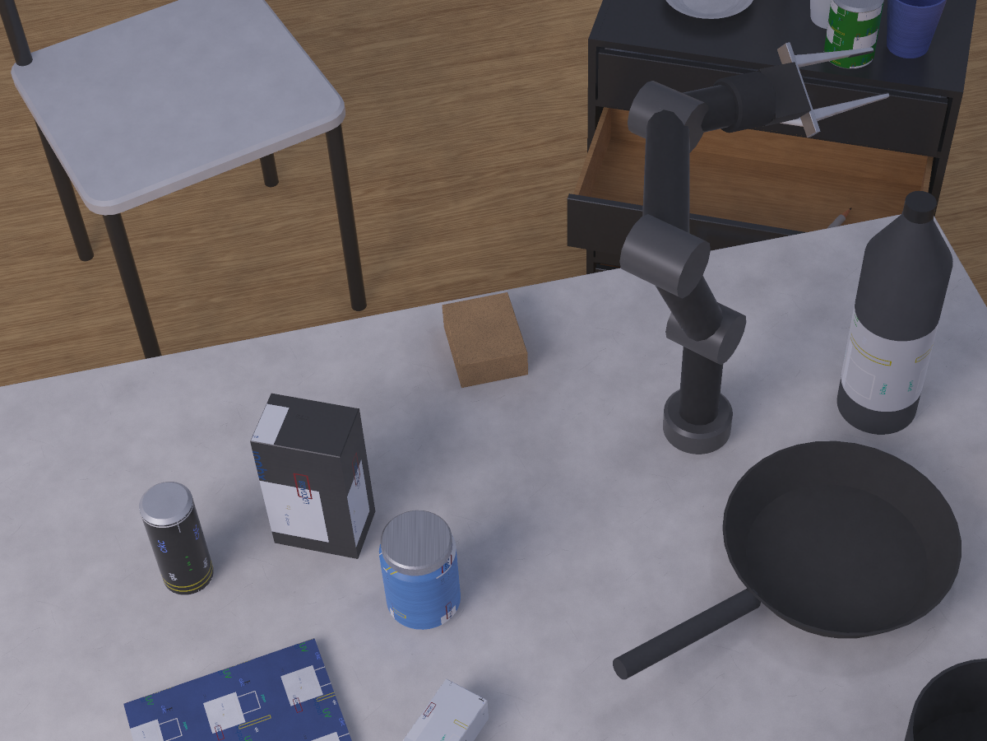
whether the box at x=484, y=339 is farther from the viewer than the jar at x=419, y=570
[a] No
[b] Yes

b

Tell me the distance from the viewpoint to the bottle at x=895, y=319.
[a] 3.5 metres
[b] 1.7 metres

b

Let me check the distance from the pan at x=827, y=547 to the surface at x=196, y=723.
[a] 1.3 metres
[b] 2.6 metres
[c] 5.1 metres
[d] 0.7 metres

d

